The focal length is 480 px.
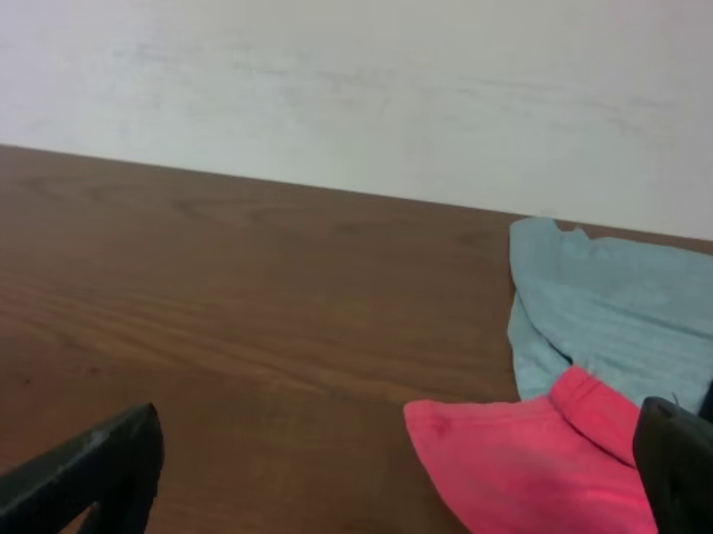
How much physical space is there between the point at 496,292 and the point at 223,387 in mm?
253

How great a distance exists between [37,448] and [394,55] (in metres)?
0.481

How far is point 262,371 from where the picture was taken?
34.5 cm

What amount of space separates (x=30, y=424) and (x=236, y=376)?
0.120m

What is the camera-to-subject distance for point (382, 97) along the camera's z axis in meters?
0.565

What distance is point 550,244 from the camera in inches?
19.09

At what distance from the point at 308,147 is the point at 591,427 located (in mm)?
465

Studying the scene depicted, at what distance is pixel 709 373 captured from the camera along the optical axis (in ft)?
1.153

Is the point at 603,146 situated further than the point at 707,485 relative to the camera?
Yes

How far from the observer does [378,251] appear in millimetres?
500

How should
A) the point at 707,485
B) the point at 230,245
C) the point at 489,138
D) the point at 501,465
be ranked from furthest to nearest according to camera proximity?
the point at 489,138
the point at 230,245
the point at 501,465
the point at 707,485

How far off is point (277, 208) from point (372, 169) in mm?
130

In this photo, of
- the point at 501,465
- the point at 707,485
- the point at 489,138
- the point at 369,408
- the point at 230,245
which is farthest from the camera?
the point at 489,138

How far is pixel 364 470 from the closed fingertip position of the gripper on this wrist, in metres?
0.201

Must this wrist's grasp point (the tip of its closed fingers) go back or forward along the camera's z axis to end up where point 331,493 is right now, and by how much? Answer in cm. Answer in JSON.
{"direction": "forward", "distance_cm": 17.1}

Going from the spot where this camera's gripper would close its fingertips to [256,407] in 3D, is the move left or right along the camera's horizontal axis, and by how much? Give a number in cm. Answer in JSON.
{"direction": "left", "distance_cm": 7.1}

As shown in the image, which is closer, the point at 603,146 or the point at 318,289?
the point at 318,289

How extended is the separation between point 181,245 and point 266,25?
272 millimetres

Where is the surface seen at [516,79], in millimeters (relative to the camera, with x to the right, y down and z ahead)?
(178, -209, 520)

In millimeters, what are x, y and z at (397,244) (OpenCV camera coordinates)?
(45, -25, 518)

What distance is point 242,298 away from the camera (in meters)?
0.421

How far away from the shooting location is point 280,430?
0.302 meters

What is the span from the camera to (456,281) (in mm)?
457

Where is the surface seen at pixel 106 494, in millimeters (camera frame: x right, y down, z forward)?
(-42, 38, 83)

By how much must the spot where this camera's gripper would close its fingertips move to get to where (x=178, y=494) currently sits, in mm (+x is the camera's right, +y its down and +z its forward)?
(-101, 87, 170)

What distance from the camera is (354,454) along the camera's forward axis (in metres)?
0.288
